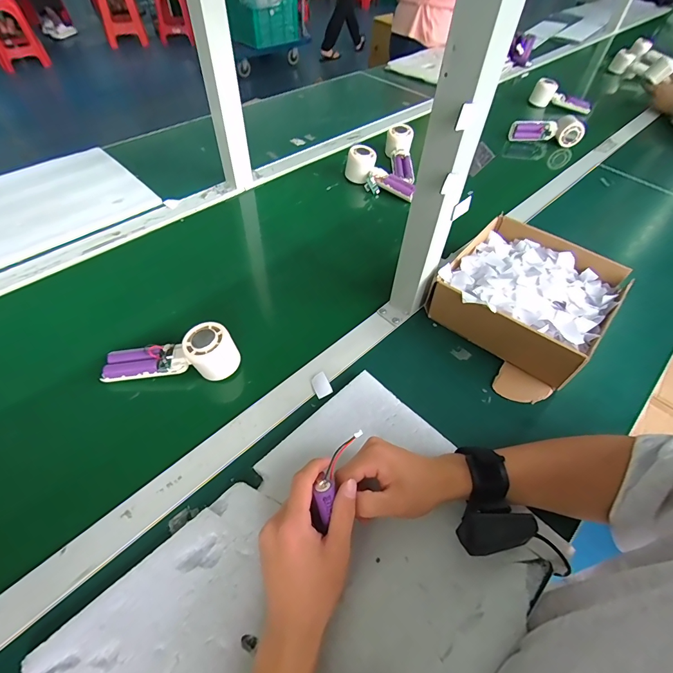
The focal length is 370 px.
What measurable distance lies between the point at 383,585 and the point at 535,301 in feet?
1.216

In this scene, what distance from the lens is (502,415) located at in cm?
45.2

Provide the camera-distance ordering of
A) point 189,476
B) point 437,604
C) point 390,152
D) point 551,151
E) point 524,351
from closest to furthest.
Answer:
point 437,604 < point 189,476 < point 524,351 < point 390,152 < point 551,151

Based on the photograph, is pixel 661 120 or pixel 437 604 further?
pixel 661 120

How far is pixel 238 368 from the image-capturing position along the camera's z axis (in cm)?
48.3

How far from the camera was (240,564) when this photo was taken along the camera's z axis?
33.9 cm

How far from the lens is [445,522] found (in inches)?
14.31

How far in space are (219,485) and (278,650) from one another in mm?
167

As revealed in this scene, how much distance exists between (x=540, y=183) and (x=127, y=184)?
3.385ft

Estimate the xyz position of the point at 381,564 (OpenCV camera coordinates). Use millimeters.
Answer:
(43, 214, 344)

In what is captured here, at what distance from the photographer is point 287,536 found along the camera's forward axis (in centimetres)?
28.5

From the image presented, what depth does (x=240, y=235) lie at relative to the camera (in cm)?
76.9

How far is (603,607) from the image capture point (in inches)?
9.57

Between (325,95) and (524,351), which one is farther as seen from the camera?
(325,95)

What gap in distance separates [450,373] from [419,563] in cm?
22.9

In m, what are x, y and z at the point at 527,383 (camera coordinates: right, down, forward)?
(0.250, 0.061, 0.479)

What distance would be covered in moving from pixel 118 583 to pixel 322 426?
0.759 ft

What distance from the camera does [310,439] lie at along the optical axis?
1.361 feet

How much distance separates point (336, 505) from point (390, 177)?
63.7 centimetres

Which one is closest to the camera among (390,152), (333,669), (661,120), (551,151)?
(333,669)

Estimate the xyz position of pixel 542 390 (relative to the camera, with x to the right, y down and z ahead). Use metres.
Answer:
(0.265, 0.069, 0.470)

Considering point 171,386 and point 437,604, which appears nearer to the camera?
point 437,604

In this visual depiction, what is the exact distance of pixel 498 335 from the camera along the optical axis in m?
0.477
